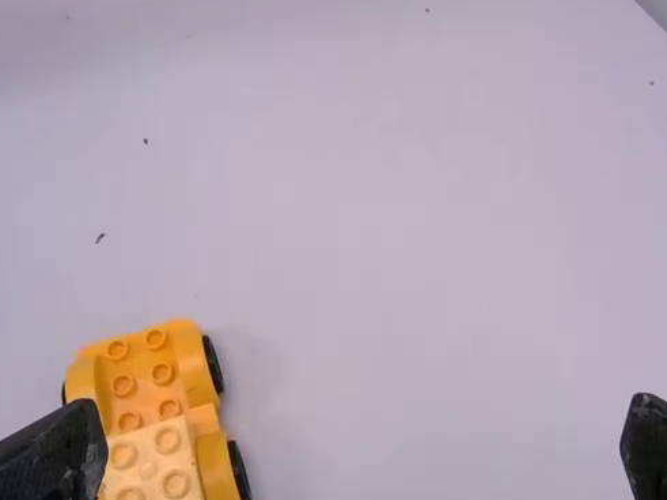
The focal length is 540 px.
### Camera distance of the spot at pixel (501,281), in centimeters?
approx. 28.5 cm

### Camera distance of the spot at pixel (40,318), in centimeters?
approx. 26.4 cm

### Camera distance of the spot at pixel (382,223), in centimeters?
approx. 29.9 cm

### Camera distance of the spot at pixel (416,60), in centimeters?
approx. 36.7 cm

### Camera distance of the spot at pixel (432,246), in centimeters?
approx. 29.3 cm

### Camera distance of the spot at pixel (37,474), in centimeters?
approx. 8.0 cm

